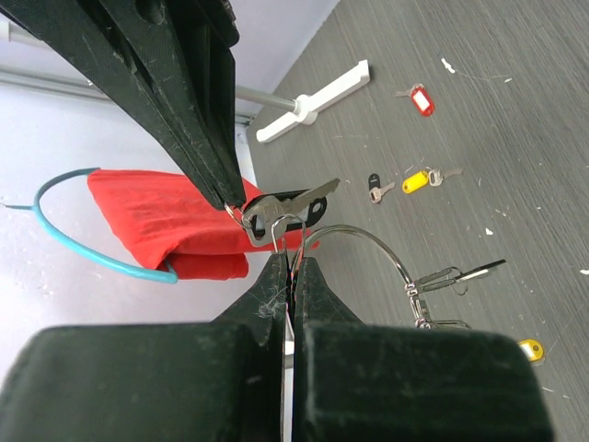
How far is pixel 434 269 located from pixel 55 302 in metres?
0.643

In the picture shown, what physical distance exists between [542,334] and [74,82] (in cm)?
97.1

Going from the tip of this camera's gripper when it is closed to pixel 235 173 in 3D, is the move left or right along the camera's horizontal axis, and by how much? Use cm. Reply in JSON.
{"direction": "left", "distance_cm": 2.3}

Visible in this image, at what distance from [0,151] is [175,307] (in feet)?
1.476

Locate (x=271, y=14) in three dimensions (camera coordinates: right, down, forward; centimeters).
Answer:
(-5.0, -43.6, 74.9)

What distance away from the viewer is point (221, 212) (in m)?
0.526

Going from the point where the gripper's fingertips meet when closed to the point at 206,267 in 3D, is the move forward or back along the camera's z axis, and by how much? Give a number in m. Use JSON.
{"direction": "forward", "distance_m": 0.292}

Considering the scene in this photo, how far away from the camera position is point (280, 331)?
7.6 centimetres

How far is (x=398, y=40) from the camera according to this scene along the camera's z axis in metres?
0.566

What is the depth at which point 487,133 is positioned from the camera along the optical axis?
0.450 metres

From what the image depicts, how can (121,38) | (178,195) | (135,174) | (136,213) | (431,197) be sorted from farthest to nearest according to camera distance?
(135,174) → (178,195) → (431,197) → (136,213) → (121,38)

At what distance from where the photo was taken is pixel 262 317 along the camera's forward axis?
84 mm

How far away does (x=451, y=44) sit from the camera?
0.491 m

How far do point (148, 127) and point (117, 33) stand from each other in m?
0.032

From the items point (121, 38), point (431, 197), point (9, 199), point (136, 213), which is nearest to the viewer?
point (121, 38)

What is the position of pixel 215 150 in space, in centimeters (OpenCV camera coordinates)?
(-3.2, -2.9, 14.4)

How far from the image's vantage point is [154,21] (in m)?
0.118

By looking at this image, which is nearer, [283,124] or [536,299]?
[536,299]

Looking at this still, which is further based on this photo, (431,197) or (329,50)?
(329,50)

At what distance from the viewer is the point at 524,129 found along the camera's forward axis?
415 millimetres

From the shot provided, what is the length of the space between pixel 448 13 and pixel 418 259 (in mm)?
347

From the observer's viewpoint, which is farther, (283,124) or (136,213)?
(283,124)

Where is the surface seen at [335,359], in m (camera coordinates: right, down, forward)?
(0.004, 0.013, 0.035)

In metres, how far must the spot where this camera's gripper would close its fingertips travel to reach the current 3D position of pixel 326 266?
0.569

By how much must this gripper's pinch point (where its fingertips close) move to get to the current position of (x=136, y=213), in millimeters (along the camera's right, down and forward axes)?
(-202, -29, 314)

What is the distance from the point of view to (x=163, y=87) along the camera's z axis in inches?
5.04

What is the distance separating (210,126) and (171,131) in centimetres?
1.6
